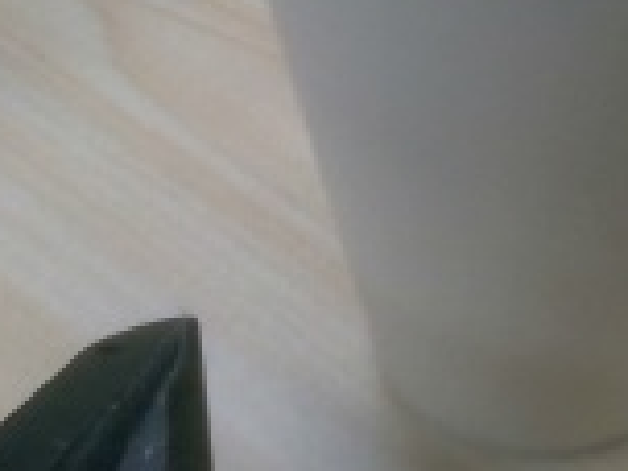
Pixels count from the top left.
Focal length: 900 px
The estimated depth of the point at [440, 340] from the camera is 13.1 cm.
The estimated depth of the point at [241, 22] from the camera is 23.8 cm.
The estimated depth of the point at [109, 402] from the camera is 8.1 cm.
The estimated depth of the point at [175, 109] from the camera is 22.0 cm.
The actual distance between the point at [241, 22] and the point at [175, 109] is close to 3.3 cm.
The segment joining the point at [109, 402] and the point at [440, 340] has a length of 6.2 cm.
